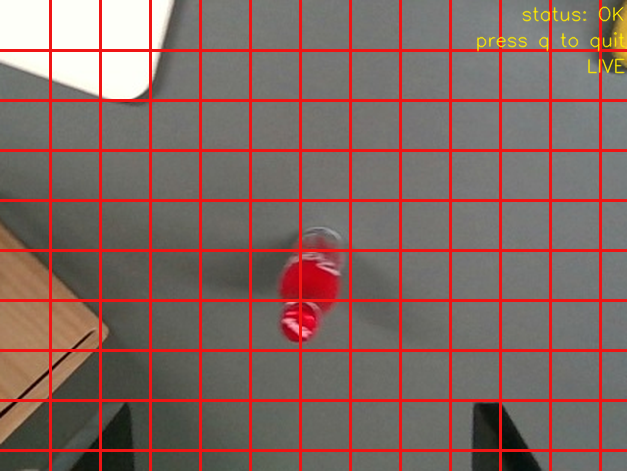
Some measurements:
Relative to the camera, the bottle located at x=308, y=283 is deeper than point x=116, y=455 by 34.6 cm.
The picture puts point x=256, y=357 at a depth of 65.7 cm.
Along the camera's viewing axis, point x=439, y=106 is 56.6 cm out.
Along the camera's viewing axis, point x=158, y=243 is 62.7 cm out.
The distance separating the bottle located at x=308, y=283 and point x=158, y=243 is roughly 21.8 cm.
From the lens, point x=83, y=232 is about 62.9 cm away.
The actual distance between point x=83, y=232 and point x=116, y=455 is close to 53.3 cm.
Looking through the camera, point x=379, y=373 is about 65.2 cm away.
